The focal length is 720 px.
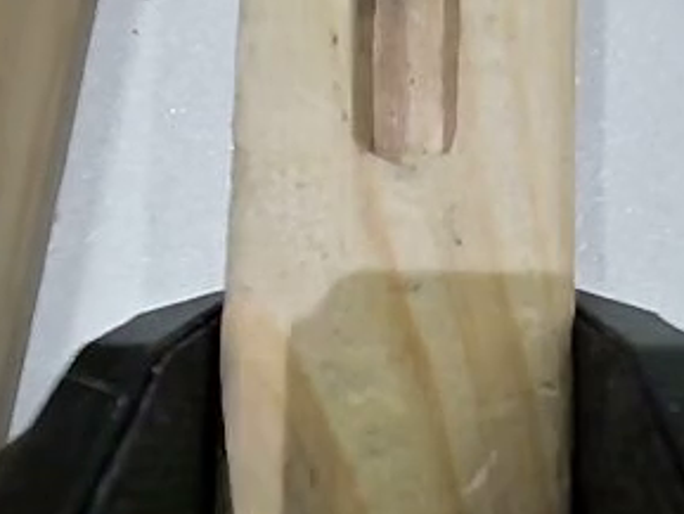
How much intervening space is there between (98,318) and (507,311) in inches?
2.59

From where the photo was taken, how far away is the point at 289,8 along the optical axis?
0.086 m

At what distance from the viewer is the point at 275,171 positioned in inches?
3.27

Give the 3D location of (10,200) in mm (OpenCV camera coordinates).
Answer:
(-45, -8, 102)

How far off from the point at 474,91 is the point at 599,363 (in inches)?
1.34

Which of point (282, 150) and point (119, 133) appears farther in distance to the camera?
point (119, 133)

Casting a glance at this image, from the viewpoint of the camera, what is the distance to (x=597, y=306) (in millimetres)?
82

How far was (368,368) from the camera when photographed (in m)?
0.079

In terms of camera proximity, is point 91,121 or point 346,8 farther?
point 91,121

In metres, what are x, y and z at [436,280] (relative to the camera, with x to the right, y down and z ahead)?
(0.011, 0.003, 0.080)

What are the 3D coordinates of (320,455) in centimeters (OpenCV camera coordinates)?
(-0.2, 2.2, 7.8)

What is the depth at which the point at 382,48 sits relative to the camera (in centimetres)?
9.0

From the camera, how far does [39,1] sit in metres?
0.104

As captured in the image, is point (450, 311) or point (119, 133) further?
point (119, 133)

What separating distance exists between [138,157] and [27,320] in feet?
0.098

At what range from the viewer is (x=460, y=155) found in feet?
0.269

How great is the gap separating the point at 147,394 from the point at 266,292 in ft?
0.060

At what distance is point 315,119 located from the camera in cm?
8.4

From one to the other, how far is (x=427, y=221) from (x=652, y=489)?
0.036m

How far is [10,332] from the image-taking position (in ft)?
0.345
